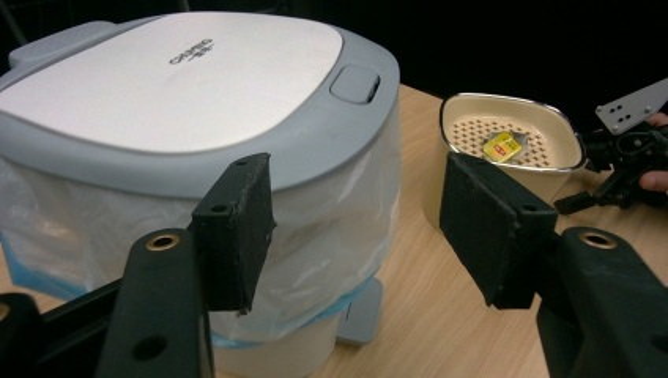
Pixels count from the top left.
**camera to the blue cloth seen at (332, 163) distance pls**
I can't answer that: there isn't a blue cloth in the photo.

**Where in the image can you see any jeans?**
I can't find the jeans in this picture.

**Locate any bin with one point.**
(181, 103)

